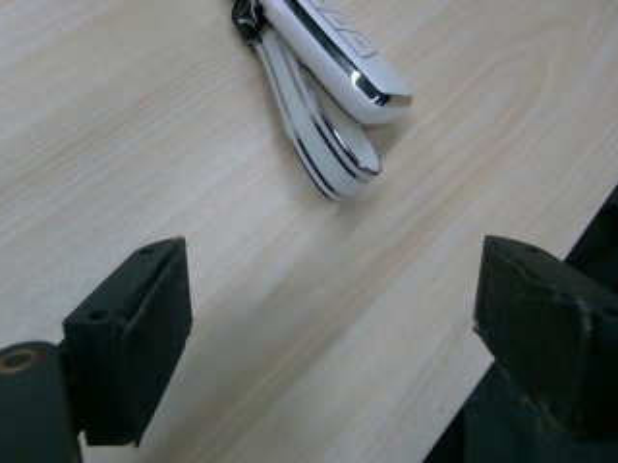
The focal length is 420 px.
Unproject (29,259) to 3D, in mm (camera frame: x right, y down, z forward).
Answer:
(-83, 8, 121)

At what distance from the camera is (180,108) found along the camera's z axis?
14.9cm

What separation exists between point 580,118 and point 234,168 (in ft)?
0.525

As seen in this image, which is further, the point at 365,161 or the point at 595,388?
the point at 365,161

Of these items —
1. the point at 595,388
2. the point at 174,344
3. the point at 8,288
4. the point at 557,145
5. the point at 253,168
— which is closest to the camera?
the point at 595,388

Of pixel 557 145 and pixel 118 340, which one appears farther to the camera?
pixel 557 145

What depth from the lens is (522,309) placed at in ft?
0.256

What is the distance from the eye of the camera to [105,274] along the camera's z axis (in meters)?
0.124

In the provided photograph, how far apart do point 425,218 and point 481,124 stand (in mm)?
56

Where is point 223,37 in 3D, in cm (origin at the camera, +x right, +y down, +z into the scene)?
(-3.4, -7.7, 16.5)

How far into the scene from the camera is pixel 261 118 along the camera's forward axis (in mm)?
156

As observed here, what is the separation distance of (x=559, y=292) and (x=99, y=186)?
12.9 centimetres

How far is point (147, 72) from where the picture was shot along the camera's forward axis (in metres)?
0.152

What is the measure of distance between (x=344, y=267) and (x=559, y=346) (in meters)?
0.079

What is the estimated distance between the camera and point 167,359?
0.265 feet

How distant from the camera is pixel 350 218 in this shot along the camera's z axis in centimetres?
14.8

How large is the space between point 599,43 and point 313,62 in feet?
0.567

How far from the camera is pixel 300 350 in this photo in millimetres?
129

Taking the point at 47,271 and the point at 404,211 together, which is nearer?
the point at 47,271

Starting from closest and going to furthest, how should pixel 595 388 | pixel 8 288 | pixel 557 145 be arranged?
pixel 595 388 < pixel 8 288 < pixel 557 145

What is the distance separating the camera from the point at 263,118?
156 mm

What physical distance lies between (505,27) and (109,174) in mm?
193

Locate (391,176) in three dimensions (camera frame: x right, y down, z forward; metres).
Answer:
(0.031, -0.021, 0.159)
